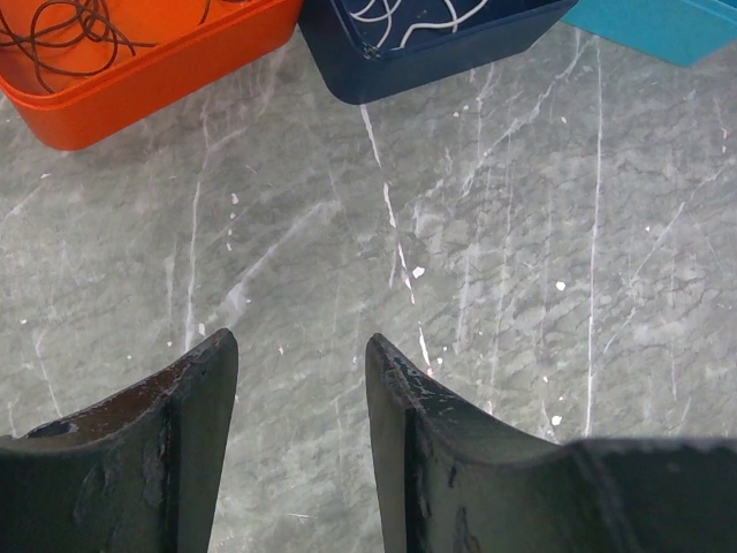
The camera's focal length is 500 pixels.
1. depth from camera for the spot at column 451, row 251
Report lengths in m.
0.348 m
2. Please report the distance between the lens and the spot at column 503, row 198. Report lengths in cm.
36.9 cm
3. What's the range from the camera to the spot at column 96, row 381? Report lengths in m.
0.261 m
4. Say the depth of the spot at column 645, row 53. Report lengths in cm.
44.0 cm
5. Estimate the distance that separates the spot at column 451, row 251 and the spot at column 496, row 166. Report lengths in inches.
3.0 in
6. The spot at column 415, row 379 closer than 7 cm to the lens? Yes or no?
no
